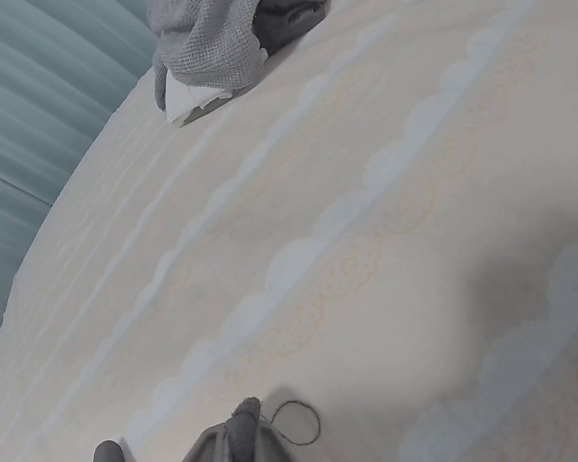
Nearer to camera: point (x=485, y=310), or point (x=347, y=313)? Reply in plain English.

Point (x=485, y=310) is nearer the lens.

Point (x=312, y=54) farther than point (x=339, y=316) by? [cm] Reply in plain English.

10.7 centimeters farther.

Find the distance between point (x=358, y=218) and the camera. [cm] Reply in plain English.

I'd say 11.0 centimeters.

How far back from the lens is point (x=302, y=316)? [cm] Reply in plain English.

Roughly 10.1 centimeters from the viewpoint.

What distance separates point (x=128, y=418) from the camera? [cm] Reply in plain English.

I'd estimate 11.7 centimeters.

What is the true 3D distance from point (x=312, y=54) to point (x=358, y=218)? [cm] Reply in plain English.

My estimate is 15.6 centimeters.

